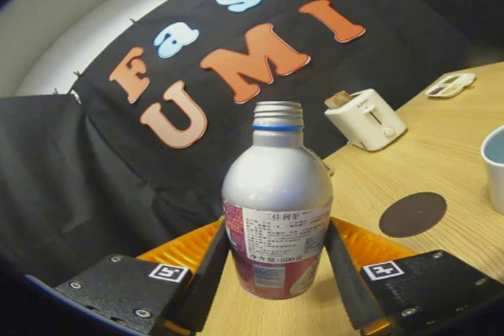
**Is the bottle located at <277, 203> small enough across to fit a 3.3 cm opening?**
no

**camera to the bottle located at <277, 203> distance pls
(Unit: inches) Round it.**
~4 in

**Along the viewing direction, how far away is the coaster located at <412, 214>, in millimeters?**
~237 mm

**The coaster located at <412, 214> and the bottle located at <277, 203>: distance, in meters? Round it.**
~0.23 m

